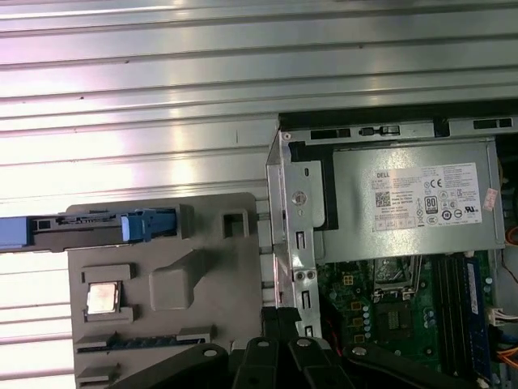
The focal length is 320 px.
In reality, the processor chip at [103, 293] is 3 cm wide.
